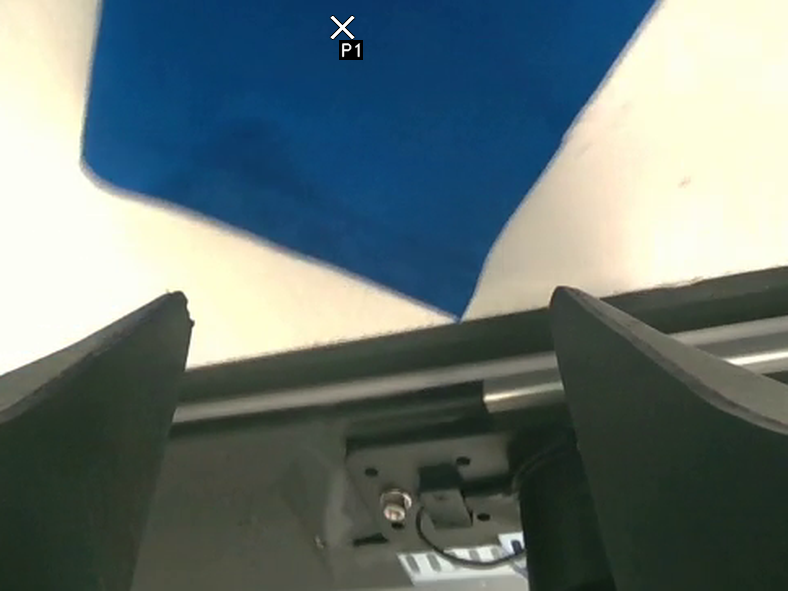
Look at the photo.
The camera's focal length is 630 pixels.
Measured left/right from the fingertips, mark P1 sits 0.9 centimeters to the left.
